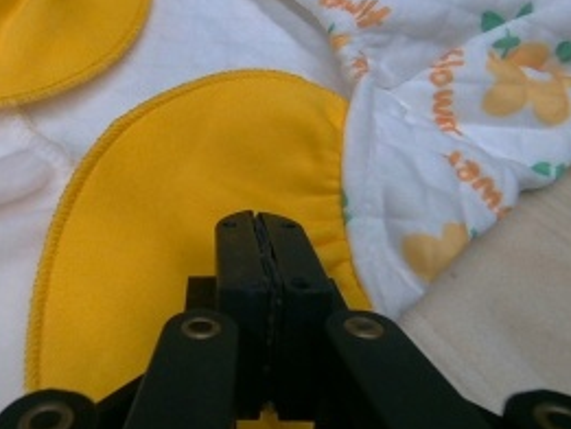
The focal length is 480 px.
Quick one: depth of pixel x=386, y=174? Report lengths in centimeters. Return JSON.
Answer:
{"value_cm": 12}
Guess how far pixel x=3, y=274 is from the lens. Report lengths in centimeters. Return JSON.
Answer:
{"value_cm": 11}
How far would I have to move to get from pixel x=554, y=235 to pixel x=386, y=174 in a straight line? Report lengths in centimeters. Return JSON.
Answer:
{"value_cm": 5}
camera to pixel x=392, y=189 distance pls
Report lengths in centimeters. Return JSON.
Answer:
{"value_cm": 12}
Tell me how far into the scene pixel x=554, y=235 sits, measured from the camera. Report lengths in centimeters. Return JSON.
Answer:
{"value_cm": 14}
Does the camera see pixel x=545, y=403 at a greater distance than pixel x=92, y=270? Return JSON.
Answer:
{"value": false}
